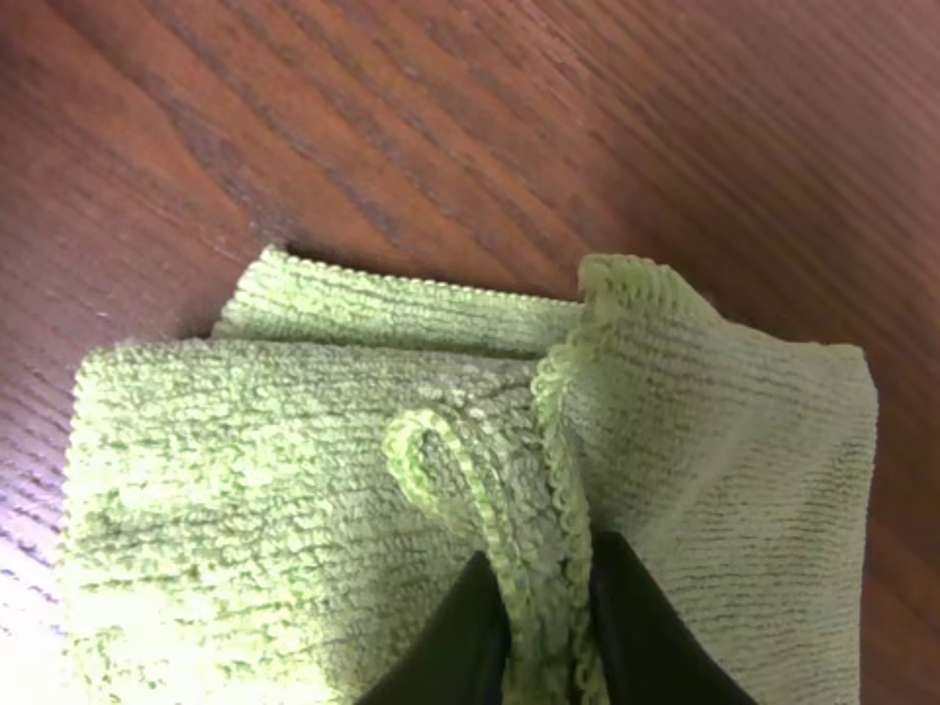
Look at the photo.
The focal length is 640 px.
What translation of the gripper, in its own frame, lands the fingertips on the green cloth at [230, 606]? left by 0.052 metres; down by 0.011 metres; forward by 0.005 metres
